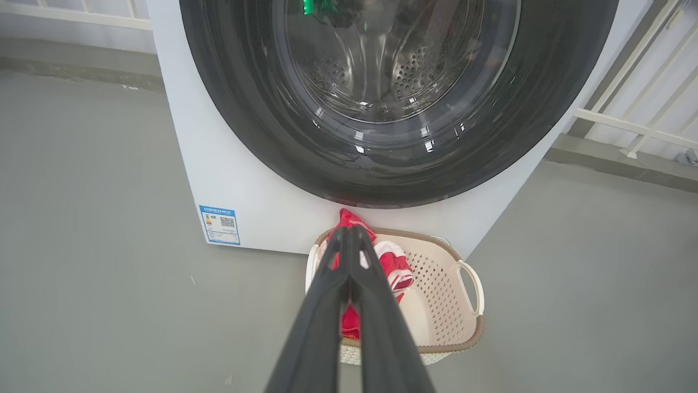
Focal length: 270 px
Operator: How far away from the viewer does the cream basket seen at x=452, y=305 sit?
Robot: 0.528m
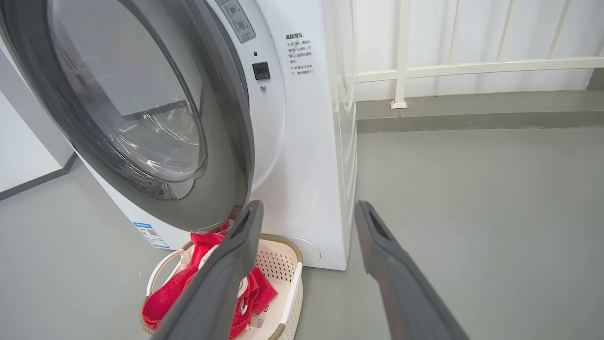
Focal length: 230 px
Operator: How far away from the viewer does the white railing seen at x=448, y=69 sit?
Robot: 1.085m
